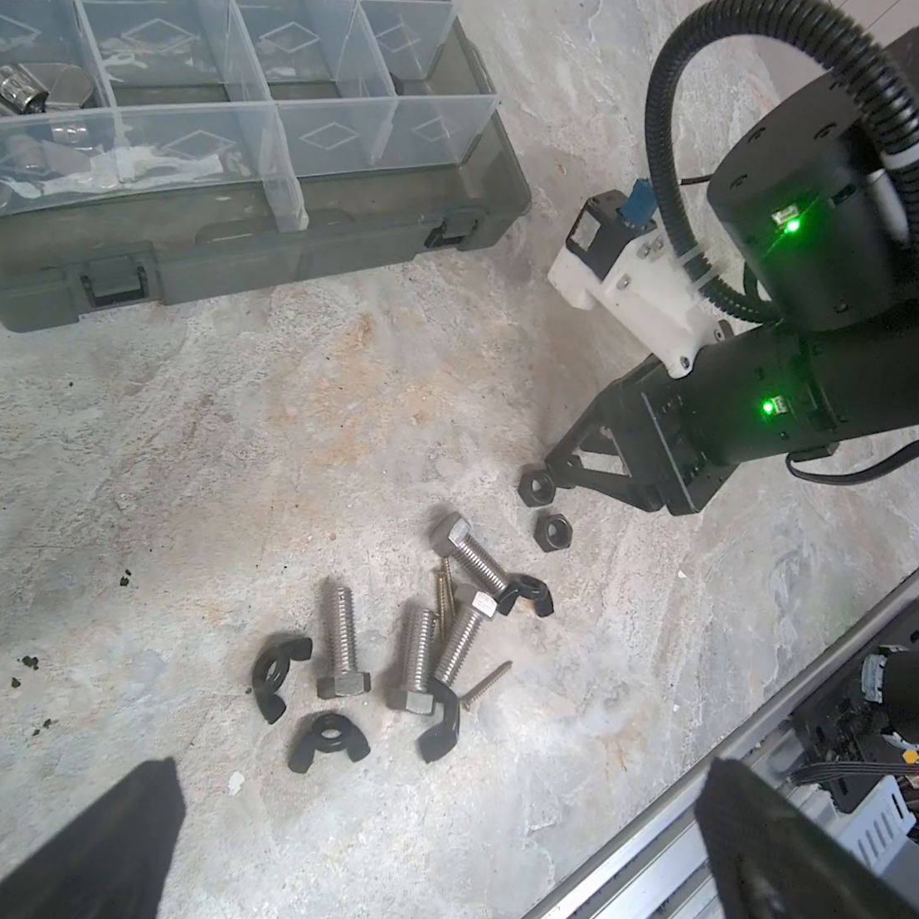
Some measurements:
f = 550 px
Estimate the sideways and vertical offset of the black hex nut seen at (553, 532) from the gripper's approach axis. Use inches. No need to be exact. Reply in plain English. Shift 3 in right and 4 in down.
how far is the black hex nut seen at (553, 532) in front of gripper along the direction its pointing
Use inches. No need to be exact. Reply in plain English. Approximately 10 in.
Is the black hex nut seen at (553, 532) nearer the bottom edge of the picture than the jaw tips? No.
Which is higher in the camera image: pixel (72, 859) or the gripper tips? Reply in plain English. In the camera image, the gripper tips appear higher than pixel (72, 859).
